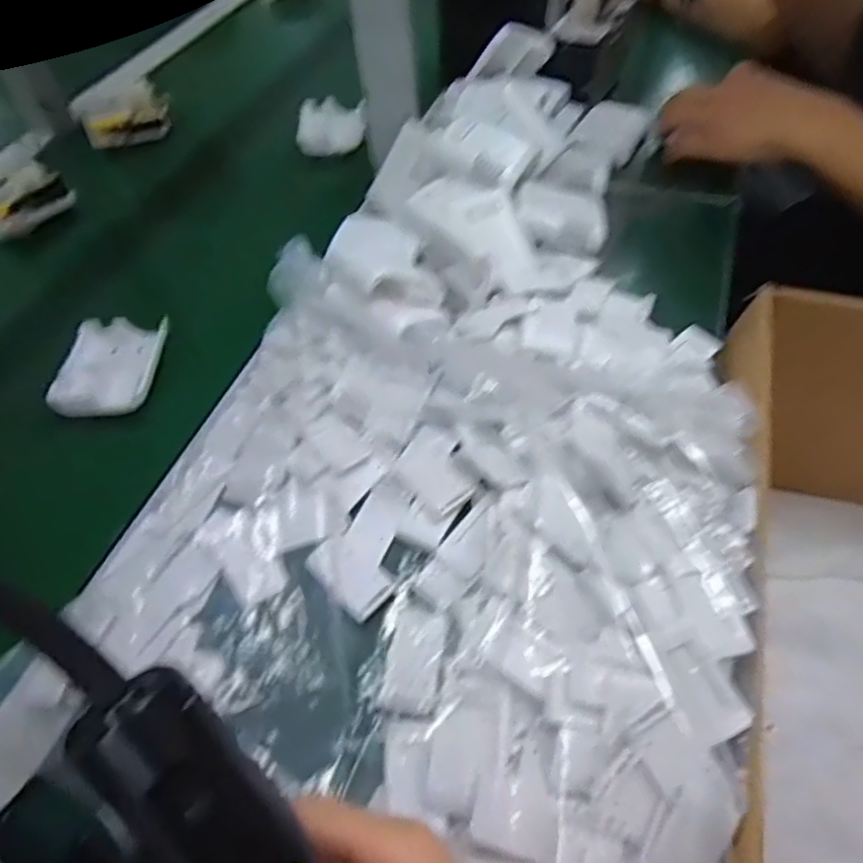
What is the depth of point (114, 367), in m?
0.486
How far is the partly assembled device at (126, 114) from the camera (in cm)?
74.7
